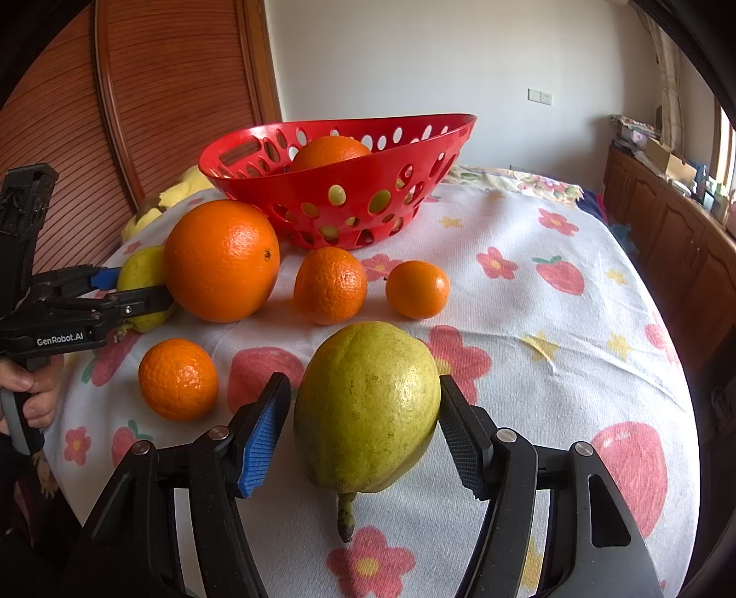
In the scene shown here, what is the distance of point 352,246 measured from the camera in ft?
0.726

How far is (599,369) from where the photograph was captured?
0.411 ft

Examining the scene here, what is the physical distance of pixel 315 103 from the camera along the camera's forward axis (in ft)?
5.718

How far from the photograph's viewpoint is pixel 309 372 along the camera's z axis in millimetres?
100

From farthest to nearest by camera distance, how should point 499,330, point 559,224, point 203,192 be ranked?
1. point 203,192
2. point 559,224
3. point 499,330

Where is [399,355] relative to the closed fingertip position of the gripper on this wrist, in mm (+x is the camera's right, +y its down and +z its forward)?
(12, -19, -33)

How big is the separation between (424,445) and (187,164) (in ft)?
3.585

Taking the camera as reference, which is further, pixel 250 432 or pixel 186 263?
pixel 186 263

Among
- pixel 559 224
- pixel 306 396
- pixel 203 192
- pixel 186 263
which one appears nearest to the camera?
pixel 306 396

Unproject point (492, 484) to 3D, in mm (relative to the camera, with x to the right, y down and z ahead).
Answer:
(36, 49, 59)

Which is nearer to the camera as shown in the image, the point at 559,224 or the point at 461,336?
the point at 461,336

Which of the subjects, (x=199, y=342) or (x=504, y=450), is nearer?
(x=504, y=450)

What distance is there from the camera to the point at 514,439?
0.069 m

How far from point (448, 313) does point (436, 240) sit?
0.087 m

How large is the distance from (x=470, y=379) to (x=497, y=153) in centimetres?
203.3

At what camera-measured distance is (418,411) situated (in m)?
0.090

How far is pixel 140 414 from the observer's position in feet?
0.424

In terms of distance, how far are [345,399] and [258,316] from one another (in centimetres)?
11.9

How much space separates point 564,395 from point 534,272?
109 mm

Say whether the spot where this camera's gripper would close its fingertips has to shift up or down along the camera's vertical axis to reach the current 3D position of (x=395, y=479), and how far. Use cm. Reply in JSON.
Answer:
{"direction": "down", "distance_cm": 2.9}

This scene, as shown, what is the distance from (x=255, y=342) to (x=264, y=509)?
0.099 m

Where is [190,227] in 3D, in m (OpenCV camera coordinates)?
(-0.094, -0.042, 0.133)

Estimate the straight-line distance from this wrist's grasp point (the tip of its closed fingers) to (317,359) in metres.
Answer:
0.036

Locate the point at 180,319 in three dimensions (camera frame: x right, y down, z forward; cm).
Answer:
(-14.0, 1.2, 18.9)

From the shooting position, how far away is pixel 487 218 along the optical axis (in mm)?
254

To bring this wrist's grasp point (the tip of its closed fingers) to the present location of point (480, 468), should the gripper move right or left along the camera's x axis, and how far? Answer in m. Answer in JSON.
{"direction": "right", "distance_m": 0.032}

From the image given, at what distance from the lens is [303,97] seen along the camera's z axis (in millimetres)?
1722
